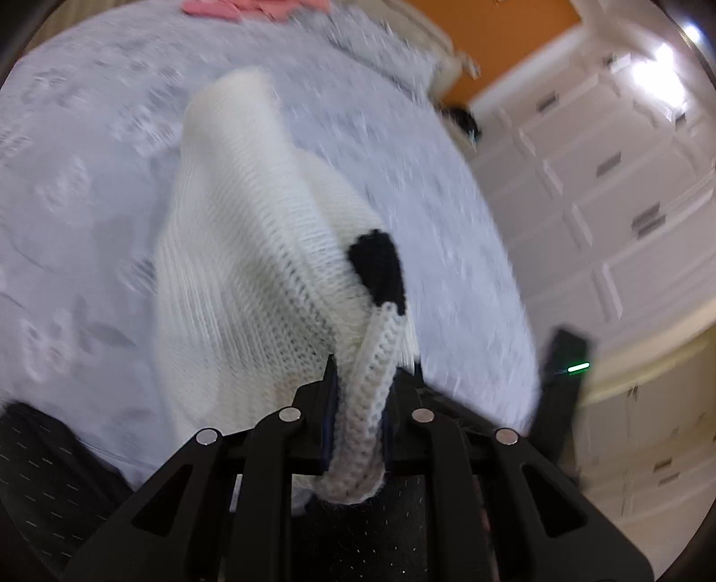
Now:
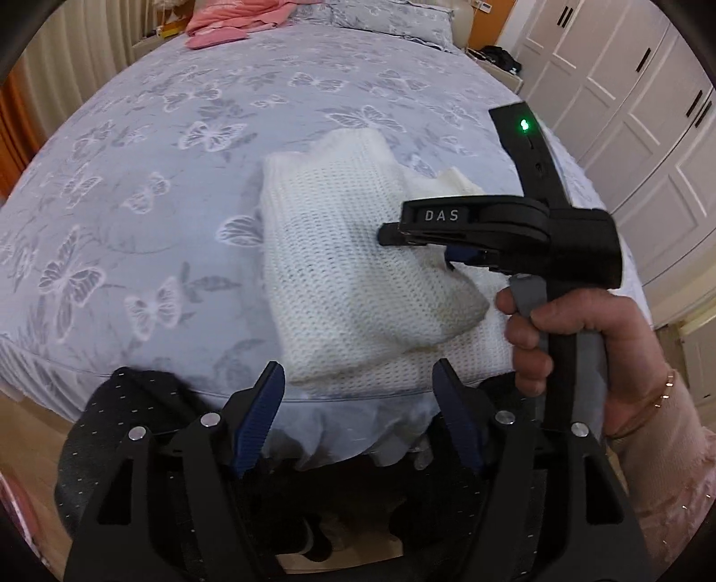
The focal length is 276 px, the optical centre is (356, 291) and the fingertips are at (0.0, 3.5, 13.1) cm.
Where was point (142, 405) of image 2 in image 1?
[36, 455]
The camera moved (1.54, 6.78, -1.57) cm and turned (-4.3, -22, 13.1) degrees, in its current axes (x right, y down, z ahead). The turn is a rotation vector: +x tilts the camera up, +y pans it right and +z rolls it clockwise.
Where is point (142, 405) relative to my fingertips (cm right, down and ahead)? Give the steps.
In image 1: (36, 455)
Lens distortion: too large to triangulate
Depth by eye ≈ 16.4 cm
Right of the camera ≈ -18.0 cm
Down from the camera ≈ 9.5 cm
From the fingertips = (right, down, depth) - fingertips = (-18.0, 9.5, 16.4) - (0.0, 3.5, 13.1) = (-18.0, 6.0, 3.3) cm
Between the fingers? no
